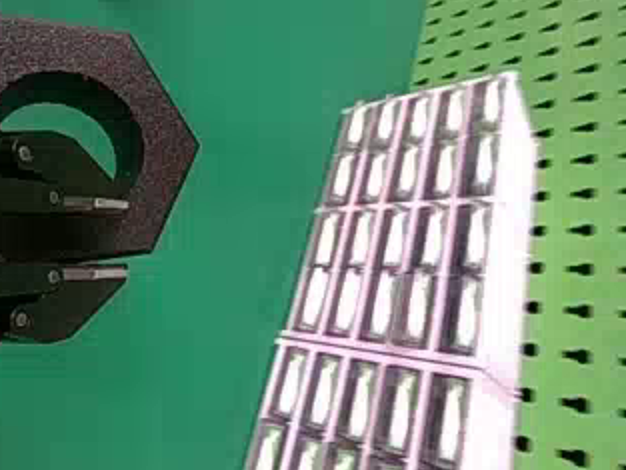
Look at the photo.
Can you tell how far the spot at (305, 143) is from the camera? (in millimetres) 541mm
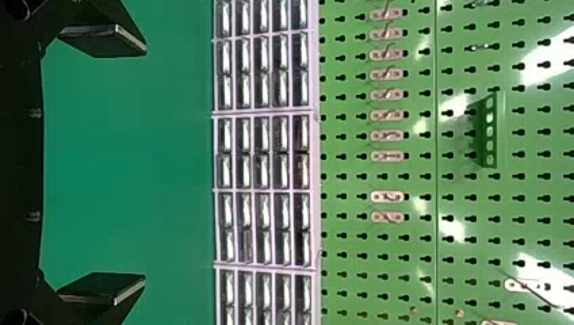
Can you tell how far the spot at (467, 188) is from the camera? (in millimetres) 677mm
